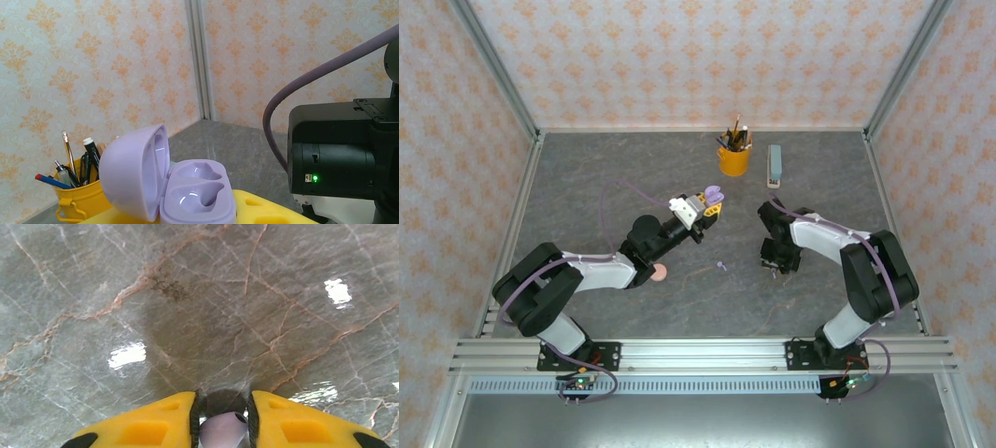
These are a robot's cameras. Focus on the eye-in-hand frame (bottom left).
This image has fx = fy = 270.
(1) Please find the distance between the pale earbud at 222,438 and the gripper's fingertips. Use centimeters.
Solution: 1.1 cm
